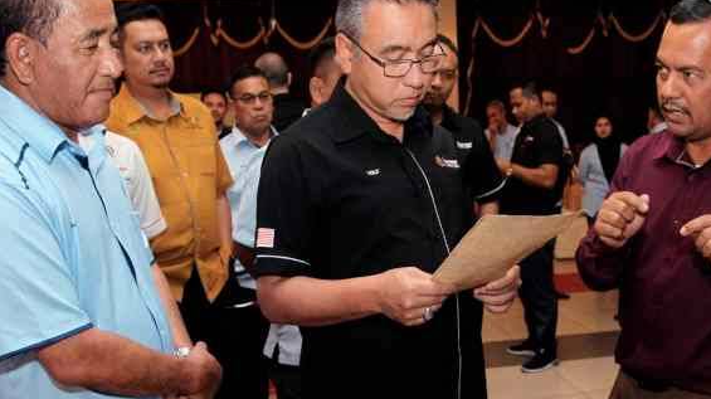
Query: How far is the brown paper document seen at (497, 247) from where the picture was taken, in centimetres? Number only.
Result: 150
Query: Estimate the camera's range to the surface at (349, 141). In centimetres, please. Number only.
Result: 189
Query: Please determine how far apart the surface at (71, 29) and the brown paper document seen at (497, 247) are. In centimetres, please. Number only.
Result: 75
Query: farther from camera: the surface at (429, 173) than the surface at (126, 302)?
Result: yes
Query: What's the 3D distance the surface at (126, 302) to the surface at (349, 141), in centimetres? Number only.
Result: 53
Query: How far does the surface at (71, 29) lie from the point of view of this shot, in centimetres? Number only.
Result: 157
